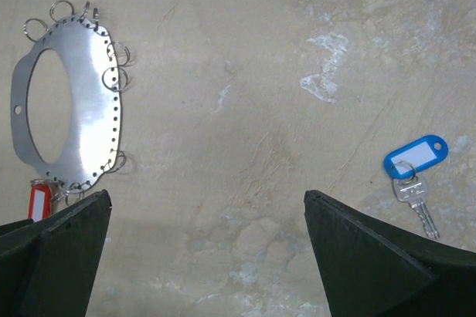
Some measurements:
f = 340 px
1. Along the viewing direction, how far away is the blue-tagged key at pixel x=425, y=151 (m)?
Approximately 0.254 m.
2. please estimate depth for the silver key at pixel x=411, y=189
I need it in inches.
Approximately 10.0 in.
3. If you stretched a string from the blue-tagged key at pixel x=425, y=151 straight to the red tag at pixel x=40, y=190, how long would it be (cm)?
Approximately 32.8 cm.
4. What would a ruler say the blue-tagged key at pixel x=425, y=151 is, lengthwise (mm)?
Approximately 49 mm.
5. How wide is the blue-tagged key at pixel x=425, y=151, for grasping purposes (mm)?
Approximately 22 mm.
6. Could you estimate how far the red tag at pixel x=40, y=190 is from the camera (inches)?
Approximately 12.1 in.
